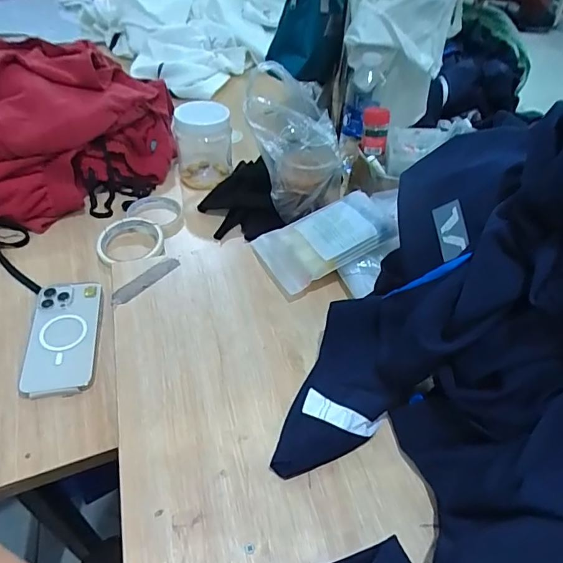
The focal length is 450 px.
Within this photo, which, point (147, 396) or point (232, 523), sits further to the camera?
point (147, 396)

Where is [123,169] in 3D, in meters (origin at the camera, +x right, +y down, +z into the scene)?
(-0.273, -0.194, 0.783)

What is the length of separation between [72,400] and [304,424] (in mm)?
261

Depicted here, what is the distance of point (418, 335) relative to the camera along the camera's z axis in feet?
1.389

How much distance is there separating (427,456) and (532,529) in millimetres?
107

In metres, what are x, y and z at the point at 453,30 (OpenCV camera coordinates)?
(0.286, -0.418, 0.754)

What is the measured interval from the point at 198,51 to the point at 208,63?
0.039m

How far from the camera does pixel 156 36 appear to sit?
1.127 m

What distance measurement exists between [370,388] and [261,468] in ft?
0.423

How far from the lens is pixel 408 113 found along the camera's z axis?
33.88 inches

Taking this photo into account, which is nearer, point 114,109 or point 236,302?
point 236,302

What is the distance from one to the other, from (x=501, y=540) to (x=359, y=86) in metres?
0.693

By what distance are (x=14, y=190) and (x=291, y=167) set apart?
15.95 inches

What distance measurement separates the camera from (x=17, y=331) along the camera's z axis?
1.822 feet

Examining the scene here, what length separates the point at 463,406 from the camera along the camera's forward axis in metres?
0.398

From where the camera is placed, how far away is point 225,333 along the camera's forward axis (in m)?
0.525

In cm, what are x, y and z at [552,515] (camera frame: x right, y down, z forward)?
(18.5, 15.9, 30.8)

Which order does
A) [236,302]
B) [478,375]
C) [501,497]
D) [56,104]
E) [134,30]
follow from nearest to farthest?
[501,497]
[478,375]
[236,302]
[56,104]
[134,30]

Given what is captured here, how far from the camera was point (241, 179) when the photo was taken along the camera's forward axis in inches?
30.74

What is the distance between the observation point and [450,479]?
1.258 feet

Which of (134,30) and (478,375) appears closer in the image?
(478,375)

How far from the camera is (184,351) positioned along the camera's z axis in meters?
0.507

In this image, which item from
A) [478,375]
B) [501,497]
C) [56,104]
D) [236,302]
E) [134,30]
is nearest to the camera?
[501,497]
